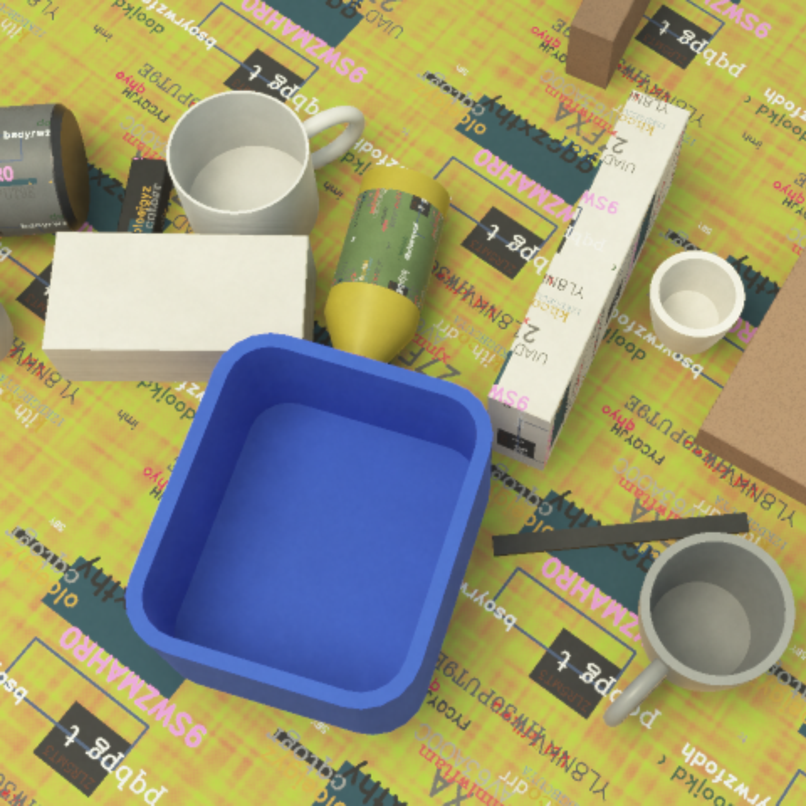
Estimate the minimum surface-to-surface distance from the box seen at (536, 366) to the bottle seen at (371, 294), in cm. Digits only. 6.2
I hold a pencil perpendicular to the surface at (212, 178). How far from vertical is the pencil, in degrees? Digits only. 0
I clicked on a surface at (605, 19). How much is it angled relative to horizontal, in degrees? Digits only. 0
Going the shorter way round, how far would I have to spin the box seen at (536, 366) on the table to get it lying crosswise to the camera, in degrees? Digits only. 65
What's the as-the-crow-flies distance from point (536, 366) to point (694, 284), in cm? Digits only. 14.4
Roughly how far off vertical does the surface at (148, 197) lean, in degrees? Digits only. 89
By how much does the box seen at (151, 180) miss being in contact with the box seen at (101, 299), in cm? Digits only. 1.3
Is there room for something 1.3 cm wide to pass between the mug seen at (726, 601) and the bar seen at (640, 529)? Yes.
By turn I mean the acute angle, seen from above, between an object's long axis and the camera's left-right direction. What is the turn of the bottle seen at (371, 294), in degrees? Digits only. 76
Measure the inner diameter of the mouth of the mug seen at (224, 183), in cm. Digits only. 7.7
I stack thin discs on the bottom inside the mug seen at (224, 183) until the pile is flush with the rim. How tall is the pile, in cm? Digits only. 5.8
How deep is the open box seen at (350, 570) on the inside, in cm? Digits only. 8.3
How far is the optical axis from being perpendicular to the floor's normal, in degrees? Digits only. 69
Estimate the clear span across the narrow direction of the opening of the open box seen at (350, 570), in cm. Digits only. 13.3
